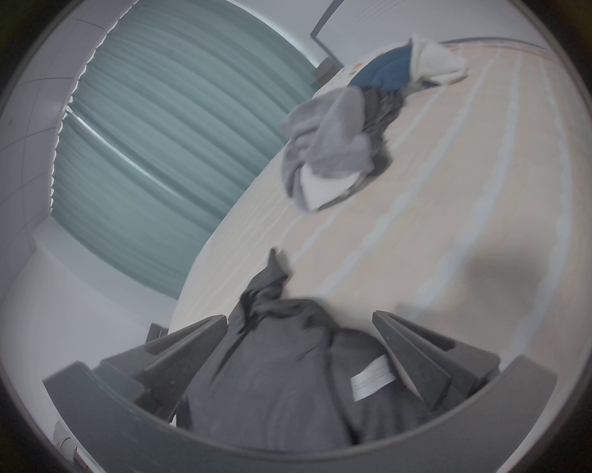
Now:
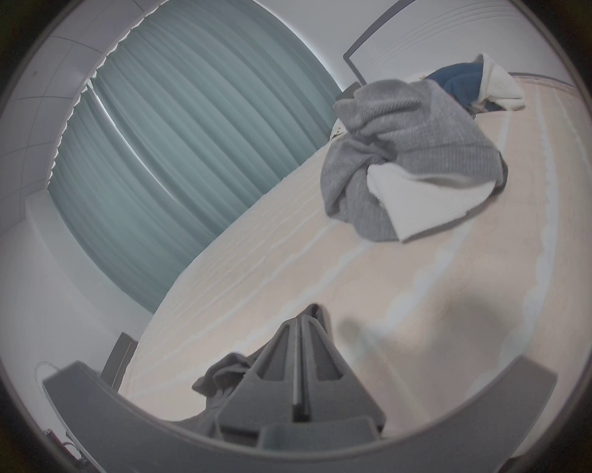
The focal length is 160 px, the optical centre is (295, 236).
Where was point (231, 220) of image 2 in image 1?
[231, 204]
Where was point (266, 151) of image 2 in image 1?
[253, 137]
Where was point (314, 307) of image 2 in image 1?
[275, 250]
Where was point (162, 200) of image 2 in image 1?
[165, 199]
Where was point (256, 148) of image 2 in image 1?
[242, 135]
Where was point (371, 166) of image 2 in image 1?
[302, 167]
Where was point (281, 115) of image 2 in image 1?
[260, 100]
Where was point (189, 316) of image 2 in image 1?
[211, 283]
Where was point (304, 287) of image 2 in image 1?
[273, 242]
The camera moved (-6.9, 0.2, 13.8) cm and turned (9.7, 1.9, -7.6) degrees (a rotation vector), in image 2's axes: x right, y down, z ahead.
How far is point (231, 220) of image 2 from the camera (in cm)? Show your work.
In image 1: (231, 204)
Lens distortion: small
Corrected for the turn = (231, 204) rotated by (-9.7, -1.9, 7.6) degrees = (229, 223)
Shift in y = 223 - 220 = 3 px, too small to triangulate
Estimated depth: about 132.5 cm
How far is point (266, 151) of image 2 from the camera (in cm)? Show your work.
In image 1: (253, 137)
Lens distortion: too large to triangulate
Estimated depth: about 117.0 cm
